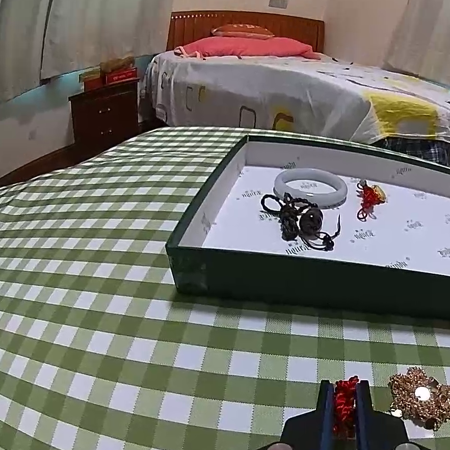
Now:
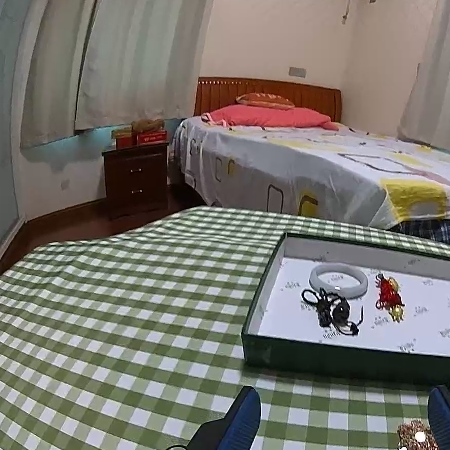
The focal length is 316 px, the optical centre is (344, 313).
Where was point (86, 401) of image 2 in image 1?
out of view
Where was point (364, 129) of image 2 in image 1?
[348, 59]
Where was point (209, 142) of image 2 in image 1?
[181, 73]
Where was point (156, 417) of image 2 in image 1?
[63, 374]
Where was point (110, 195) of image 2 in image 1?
[78, 139]
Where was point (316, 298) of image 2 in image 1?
[279, 205]
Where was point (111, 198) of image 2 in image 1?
[79, 142]
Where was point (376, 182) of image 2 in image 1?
[359, 93]
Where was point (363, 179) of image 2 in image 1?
[344, 90]
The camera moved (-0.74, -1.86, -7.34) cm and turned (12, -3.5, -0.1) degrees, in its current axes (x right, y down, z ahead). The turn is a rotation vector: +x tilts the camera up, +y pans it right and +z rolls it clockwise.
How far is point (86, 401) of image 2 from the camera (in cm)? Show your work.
In image 1: out of view, so can't triangulate
Estimated depth ≈ 17.5 cm
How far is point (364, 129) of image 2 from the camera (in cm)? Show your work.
In image 1: (348, 59)
Lens distortion: too large to triangulate
Estimated depth ≈ 240.4 cm
